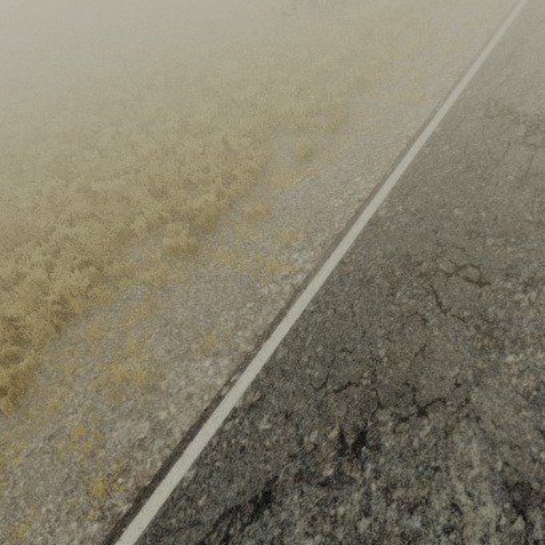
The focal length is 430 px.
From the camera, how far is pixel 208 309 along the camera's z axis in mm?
6352

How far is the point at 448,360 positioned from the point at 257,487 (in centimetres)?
240

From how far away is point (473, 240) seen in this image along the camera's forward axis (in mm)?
6141

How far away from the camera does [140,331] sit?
627 cm

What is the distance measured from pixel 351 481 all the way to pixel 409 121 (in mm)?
7323

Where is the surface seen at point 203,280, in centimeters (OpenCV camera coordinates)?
(-114, 10, 680)

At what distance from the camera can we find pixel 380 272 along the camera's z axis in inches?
238

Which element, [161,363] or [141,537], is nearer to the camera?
[141,537]

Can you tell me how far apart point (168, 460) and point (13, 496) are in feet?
6.12

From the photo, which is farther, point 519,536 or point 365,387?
point 365,387

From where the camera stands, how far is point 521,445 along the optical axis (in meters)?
4.29

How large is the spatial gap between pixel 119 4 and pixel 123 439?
30.5 meters

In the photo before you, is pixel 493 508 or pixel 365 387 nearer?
pixel 493 508

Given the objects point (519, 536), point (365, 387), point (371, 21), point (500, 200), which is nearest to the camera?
point (519, 536)

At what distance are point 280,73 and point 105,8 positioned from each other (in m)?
22.1

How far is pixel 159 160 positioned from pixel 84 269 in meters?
3.54

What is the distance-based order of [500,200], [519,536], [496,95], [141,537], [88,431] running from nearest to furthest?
[519,536]
[141,537]
[88,431]
[500,200]
[496,95]

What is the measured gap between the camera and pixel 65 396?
5.62m

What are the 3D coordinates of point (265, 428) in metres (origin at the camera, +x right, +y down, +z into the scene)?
(-0.11, 1.63, 4.80)

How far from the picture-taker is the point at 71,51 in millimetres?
19585

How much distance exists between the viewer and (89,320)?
6592mm

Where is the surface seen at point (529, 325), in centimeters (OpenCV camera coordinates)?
(276, 53, 510)

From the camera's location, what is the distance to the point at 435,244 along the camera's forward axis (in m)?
6.23
